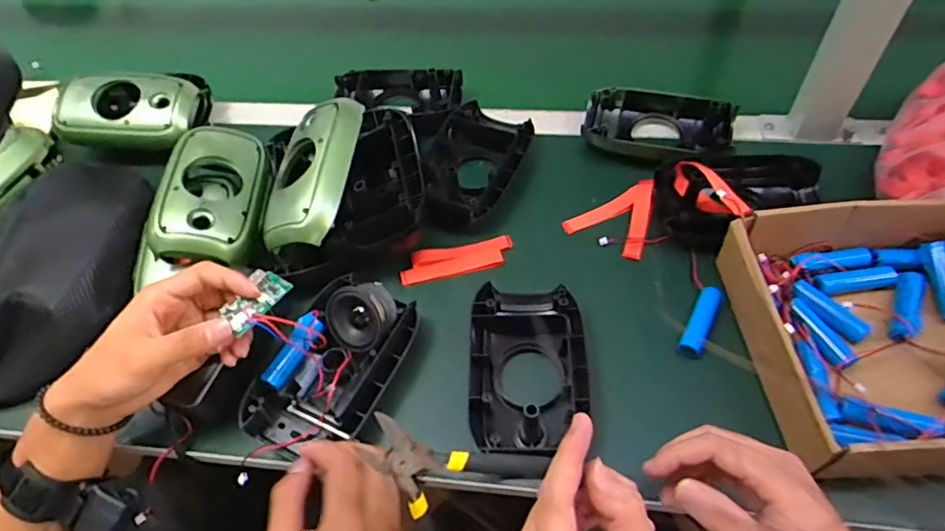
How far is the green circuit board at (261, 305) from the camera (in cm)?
44.0
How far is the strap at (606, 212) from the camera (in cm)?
59.2
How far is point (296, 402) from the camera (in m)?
0.46
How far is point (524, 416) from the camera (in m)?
0.47
